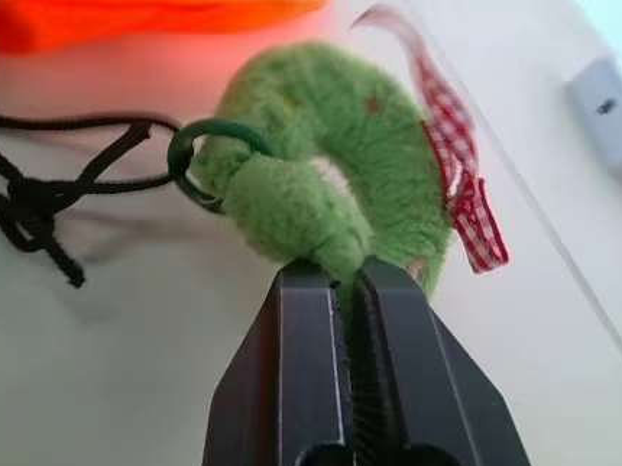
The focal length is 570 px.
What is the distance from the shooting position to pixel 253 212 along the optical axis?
3.84 inches

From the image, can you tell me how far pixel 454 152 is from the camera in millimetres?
118

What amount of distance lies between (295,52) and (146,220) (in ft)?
0.156

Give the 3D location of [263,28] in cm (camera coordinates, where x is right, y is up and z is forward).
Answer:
(-1.7, 7.3, 20.4)

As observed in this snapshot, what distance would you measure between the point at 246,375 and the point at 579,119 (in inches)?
14.65

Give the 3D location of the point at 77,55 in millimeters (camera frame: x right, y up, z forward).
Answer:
(-56, 43, 135)

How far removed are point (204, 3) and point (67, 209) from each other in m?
0.089

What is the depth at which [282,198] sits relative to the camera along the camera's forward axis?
95 mm

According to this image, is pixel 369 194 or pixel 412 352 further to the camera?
pixel 369 194

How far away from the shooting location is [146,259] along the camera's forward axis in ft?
0.374

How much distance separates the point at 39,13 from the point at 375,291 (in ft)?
0.340

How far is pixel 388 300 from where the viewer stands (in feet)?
0.252

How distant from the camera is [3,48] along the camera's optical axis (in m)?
0.124

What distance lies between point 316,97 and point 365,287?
0.052 m

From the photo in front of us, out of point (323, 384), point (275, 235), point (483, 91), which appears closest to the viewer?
point (323, 384)

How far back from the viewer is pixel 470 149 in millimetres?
123

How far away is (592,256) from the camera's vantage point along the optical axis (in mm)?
256

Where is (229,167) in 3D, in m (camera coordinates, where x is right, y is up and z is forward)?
(-0.015, 0.012, 0.103)

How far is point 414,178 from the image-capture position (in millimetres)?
120

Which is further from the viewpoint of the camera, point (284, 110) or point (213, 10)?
point (213, 10)

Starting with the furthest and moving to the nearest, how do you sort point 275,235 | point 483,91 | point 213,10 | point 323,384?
point 483,91, point 213,10, point 275,235, point 323,384

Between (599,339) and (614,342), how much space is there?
0.010 m

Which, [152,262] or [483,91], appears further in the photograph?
[483,91]
